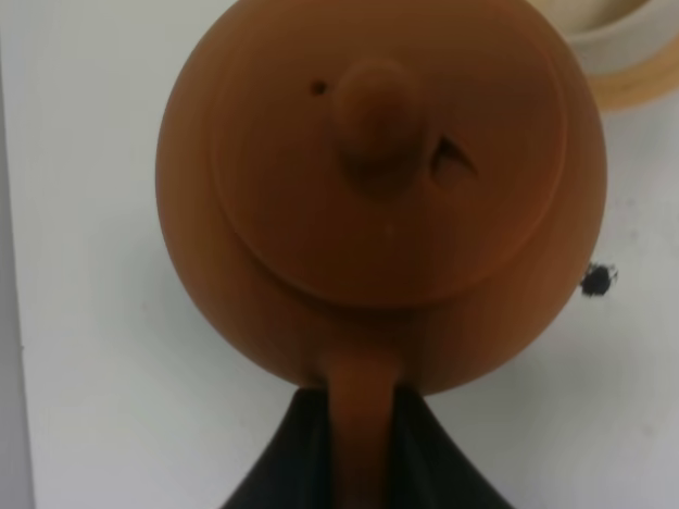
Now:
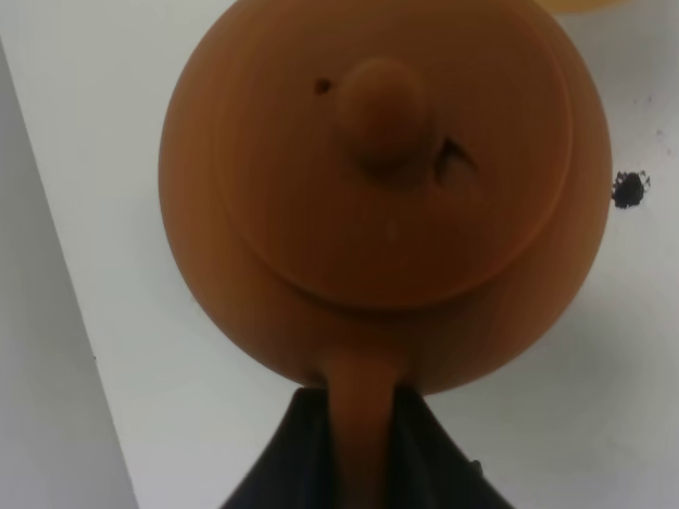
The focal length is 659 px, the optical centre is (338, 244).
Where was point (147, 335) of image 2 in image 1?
[81, 319]
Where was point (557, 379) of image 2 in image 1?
[500, 434]
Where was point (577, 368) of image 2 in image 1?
[522, 427]
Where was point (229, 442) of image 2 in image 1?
[146, 444]
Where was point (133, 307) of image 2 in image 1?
[72, 287]
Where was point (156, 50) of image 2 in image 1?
[162, 38]
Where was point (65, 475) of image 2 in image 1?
out of view
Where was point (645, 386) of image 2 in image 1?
[584, 456]
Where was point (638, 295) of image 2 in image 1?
[593, 367]
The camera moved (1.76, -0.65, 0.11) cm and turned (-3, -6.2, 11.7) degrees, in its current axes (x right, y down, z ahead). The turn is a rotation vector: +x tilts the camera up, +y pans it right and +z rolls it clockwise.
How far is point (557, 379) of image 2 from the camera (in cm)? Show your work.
In image 1: (500, 434)
Lens distortion: small
Without the rotation = (500, 434) rotated by (3, 6.2, -11.7) degrees = (608, 359)
Disparity in x = 608 - 557 = 51 px
Pixels from centre = 608 - 338 = 270 px
Depth = (focal length * move right - pixels from centre * move ahead) / disparity = (659 * 1.76 - 270 * 0.11) / 51 = (1159.84 - 29.7) / 51 = 1130.14 / 51 = 22.2 cm
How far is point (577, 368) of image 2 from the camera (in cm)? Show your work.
In image 1: (522, 427)
Lens distortion: small
Without the rotation = (522, 427) rotated by (3, 6.2, -11.7) degrees = (630, 348)
Disparity in x = 630 - 577 = 53 px
Pixels from centre = 630 - 338 = 292 px
Depth = (focal length * move right - pixels from centre * move ahead) / disparity = (659 * 1.76 - 292 * 0.11) / 53 = (1159.84 - 32.12) / 53 = 1127.72 / 53 = 21.3 cm
